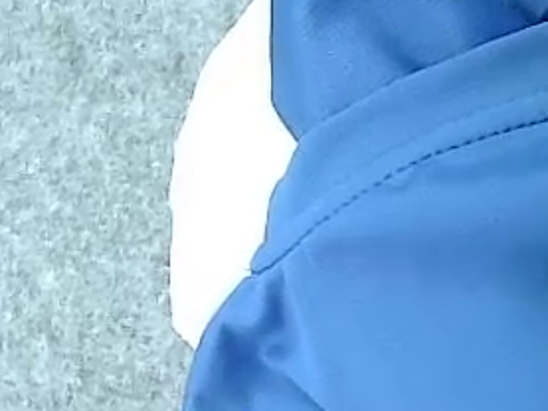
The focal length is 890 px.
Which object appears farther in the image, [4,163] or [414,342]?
[4,163]

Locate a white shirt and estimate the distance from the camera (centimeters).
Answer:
(218, 200), 24.9 centimeters

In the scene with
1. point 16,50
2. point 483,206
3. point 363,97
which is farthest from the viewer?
point 16,50

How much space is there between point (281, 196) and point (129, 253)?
0.465 ft

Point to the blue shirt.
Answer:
(519, 216)

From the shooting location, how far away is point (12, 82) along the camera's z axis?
388 millimetres

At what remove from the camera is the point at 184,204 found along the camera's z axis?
0.26 meters

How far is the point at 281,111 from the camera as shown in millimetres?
233

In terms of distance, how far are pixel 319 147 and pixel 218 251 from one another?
0.05m

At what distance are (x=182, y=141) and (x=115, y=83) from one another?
0.359 ft

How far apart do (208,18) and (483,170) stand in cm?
18.6

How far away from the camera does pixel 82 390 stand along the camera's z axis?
0.36 m

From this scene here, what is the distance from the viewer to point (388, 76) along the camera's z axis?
211 millimetres

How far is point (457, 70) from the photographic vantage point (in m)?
0.21

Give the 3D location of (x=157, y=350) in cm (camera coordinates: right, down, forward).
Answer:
(-4.5, 5.6, 34.2)

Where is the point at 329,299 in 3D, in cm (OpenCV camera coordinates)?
(1.3, 2.2, 21.1)

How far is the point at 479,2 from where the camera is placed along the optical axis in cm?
21.3

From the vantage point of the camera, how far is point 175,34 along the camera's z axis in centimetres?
35.3

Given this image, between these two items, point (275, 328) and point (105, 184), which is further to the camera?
point (105, 184)
